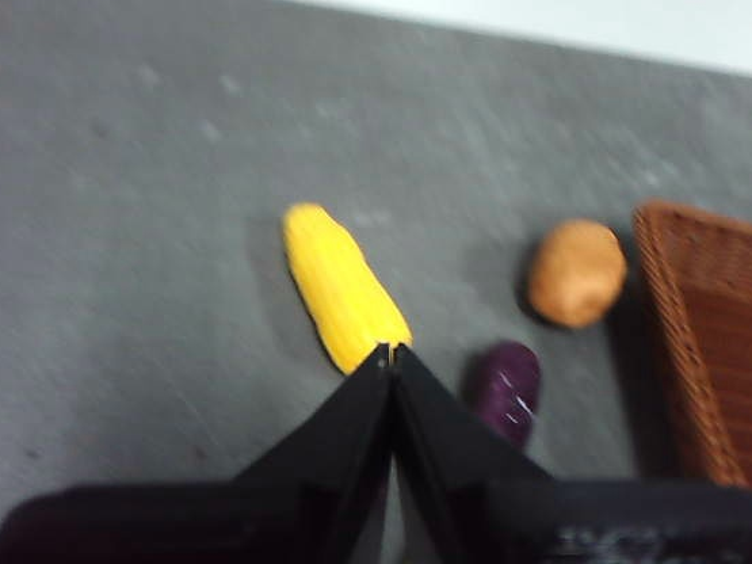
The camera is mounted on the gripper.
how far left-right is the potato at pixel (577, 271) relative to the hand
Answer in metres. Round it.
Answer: right: 0.12m
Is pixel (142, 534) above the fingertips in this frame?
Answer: no
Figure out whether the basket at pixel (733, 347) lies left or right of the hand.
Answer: right
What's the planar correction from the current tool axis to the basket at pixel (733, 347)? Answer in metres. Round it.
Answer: right: 0.25m; down: 0.16m
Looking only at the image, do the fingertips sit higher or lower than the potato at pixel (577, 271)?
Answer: lower
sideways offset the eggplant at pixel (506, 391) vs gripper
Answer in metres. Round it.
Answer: right: 0.06m
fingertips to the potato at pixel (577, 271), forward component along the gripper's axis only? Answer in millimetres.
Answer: roughly 249mm
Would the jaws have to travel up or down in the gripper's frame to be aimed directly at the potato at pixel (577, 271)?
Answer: down
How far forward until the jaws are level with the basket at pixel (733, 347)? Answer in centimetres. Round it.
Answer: roughly 29cm
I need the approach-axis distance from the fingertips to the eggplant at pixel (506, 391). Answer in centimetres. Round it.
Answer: roughly 17cm
